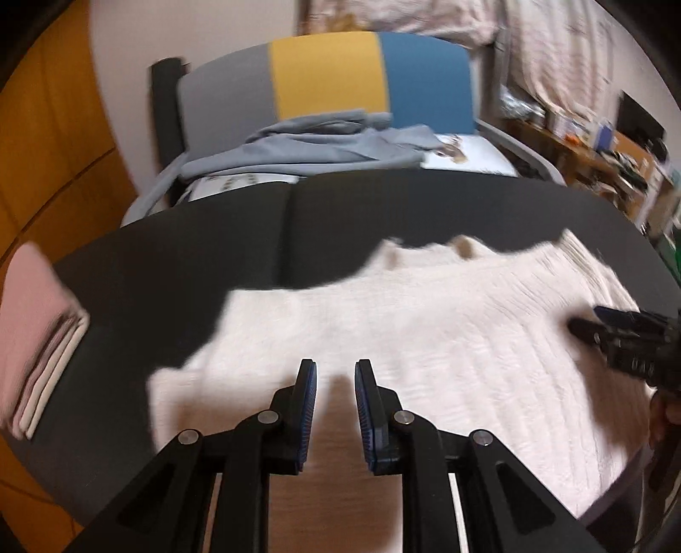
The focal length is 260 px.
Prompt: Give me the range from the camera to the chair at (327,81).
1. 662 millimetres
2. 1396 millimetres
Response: 1. 662 millimetres

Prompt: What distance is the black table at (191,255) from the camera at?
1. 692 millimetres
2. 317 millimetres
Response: 2. 317 millimetres

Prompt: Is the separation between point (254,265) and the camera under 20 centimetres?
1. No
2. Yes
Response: 1. No

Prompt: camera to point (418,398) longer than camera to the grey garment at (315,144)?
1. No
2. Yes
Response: 1. No

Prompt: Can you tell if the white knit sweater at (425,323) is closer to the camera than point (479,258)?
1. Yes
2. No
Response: 1. Yes

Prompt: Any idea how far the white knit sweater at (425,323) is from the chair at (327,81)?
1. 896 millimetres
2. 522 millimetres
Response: 1. 896 millimetres

